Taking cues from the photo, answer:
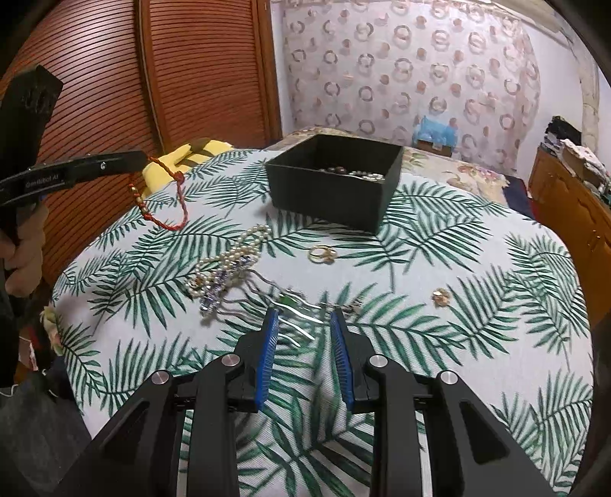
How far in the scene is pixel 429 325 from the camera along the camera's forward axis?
0.152 meters

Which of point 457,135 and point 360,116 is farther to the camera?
point 360,116

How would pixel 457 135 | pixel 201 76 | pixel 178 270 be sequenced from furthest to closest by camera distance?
pixel 457 135, pixel 201 76, pixel 178 270

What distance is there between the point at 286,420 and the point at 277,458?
26mm

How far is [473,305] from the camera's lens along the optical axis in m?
0.156

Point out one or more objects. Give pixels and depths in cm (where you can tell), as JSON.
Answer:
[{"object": "palm-leaf cloth", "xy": [477, 268], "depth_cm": 18.3}, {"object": "small gold earring", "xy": [441, 296], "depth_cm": 16.8}, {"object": "pearl strand", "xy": [233, 256]}, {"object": "slatted wooden door", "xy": [191, 76], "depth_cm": 70.5}, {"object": "gold ring", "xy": [322, 253]}, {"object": "silver hair comb", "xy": [294, 309], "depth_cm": 17.4}]

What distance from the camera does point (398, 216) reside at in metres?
0.247

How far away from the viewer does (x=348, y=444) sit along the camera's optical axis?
102mm

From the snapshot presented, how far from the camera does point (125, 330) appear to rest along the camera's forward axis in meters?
0.164

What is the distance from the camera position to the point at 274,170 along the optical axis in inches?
9.28

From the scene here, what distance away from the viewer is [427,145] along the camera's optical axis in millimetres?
1510

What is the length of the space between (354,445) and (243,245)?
7.81 inches

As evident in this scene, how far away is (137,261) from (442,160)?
1395 millimetres

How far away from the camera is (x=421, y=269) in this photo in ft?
0.624

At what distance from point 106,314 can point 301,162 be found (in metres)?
0.302

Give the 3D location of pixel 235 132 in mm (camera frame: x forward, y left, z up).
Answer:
(1085, 366, 667)

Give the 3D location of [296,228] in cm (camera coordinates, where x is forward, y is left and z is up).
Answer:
(24.5, 0.8, 3.1)

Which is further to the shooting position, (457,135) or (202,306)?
(457,135)
